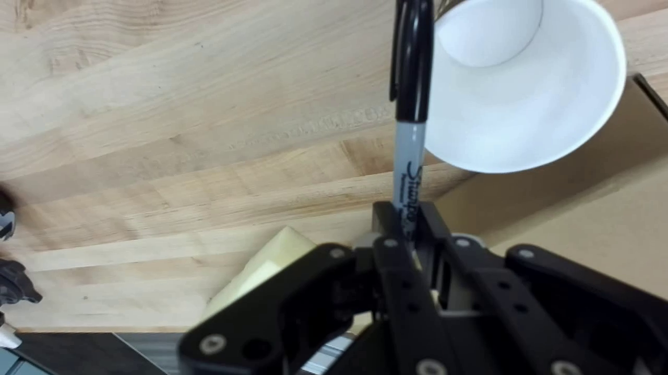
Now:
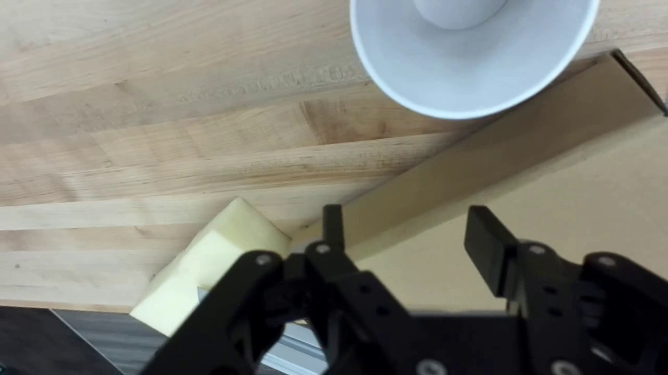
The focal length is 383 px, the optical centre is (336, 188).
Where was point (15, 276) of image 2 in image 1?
[84, 306]
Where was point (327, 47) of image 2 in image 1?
[363, 93]
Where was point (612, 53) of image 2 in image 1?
[635, 78]
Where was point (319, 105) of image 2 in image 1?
[357, 143]
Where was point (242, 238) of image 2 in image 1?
hidden
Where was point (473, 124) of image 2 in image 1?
hidden
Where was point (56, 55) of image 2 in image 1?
[116, 119]
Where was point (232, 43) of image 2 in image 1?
[274, 96]
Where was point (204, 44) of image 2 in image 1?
[249, 99]
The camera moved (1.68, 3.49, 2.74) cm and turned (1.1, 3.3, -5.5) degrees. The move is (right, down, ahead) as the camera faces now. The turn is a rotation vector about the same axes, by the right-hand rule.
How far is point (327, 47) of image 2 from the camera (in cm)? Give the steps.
Same point in image 1: (363, 93)
Lens distortion: small
Without the rotation = (363, 93) rotated by (-1.1, -3.3, 5.5) degrees = (349, 103)
Parallax in y = 103 - 47 = 56 px
Pixels from centre = 103 - 188 = -85 px
Depth = (focal length · move down - pixels from centre · move ahead) / parallax = (383 · 3.49 - (-85) · 2.74) / 56 = (1336.67 - (-232.9)) / 56 = 1569.57 / 56 = 28.0 cm
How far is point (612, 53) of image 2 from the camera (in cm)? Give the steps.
Same point in image 1: (635, 78)
Lens distortion: small
Without the rotation = (635, 78) rotated by (-1.1, -3.3, 5.5) degrees = (608, 117)
Parallax in y = 117 - 53 = 64 px
Pixels from centre = 117 - 188 = -71 px
Depth = (focal length · move down - pixels from centre · move ahead) / parallax = (383 · 3.49 - (-71) · 2.74) / 64 = (1336.67 - (-194.54)) / 64 = 1531.21 / 64 = 23.9 cm
